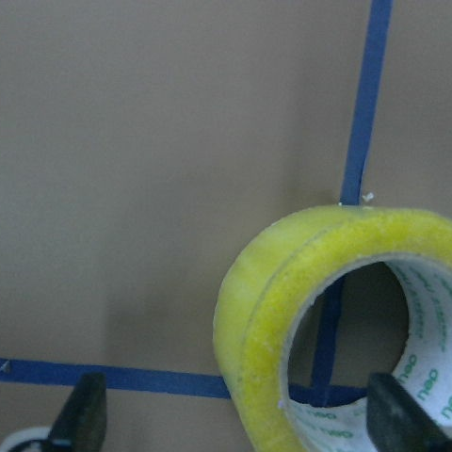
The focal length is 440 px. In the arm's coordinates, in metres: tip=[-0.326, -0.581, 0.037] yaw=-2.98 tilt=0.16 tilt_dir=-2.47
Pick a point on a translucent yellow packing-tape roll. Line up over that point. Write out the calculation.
Translucent yellow packing-tape roll: pixel (444, 267)
Where the gripper would land: (233, 384)
Gap right in the picture ≈ 0.077 m
Gap up in the picture ≈ 0.041 m
Picture right, in the arm's axes = (cos(yaw), sin(yaw)) = (cos(-2.98), sin(-2.98)) = (-0.987, -0.161)
Picture up, in the arm's axes = (-sin(yaw), cos(yaw)) = (0.161, -0.987)
Move = gap right × picture right + gap up × picture up = 0.077 × (-0.987, -0.161) + 0.041 × (0.161, -0.987) = (-0.069, -0.053) m
Goal = tip + move = (-0.326, -0.581) + (-0.069, -0.053) = (-0.395, -0.634) m
Distance to move = √((-0.069)² + (-0.053)²) = 0.087 m
Lined up already (within 0.02 m)? 0.087 ≥ 0.02, so no
